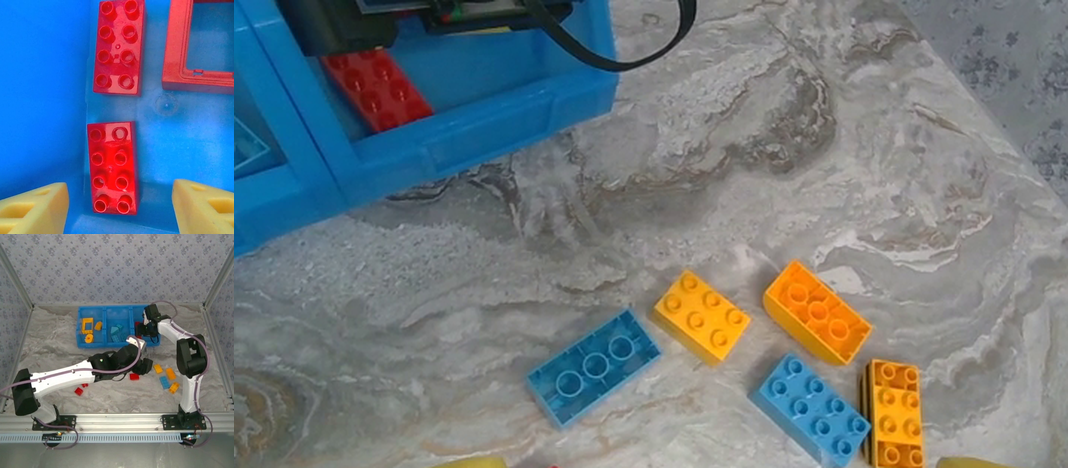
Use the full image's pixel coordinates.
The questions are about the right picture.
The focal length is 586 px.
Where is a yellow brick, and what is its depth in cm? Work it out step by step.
Location: (702, 317)
Edges: (667, 291), (734, 345)
Size in the image = sqrt((734 - 667)**2 + (345 - 291)**2) = 86 px
Real size ~ 4.8 cm
Distance from the camera = focal length * real size / size in the image = 586 * 4.8 / 86 = 32.7 cm
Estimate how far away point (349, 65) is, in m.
0.32
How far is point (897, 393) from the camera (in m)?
0.34
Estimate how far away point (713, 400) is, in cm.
33.0
